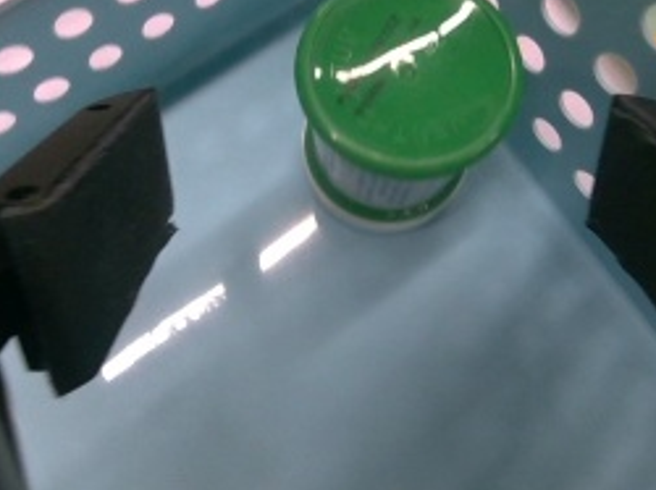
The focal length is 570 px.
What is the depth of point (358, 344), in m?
0.139
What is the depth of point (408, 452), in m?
0.134
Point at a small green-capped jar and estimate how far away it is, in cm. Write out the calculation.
Location: (405, 93)
Endpoints: (312, 15), (476, 159)
Size in the image = √((476 - 312)² + (159 - 15)²) = 218 px
Physical size ≈ 3.9 cm
Distance = focal length · physical size / size in the image = 570 · 3.9 / 218 = 10.2 cm
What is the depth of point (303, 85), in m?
0.100
